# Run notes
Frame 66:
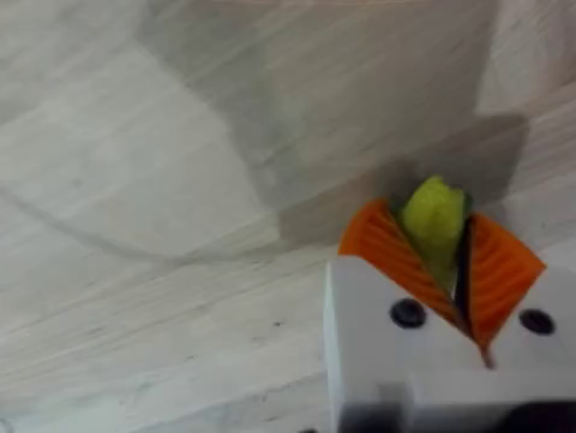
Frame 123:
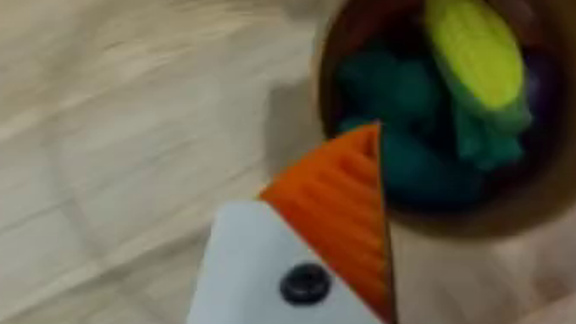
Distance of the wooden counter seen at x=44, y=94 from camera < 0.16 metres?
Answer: No
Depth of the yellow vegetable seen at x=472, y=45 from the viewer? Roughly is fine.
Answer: It's roughly 0.28 metres from the lens.
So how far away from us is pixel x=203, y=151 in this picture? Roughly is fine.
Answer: Somewhere near 0.36 metres.
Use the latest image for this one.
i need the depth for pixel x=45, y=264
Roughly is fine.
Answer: Looks like 0.37 metres.
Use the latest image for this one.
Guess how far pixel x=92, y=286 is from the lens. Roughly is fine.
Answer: About 0.37 metres.
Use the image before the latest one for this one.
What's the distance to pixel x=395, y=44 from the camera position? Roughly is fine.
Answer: Roughly 0.14 metres from the viewpoint.
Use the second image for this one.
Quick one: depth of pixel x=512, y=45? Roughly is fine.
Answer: Its depth is about 0.28 metres.
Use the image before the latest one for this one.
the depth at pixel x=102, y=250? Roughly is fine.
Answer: About 0.19 metres.
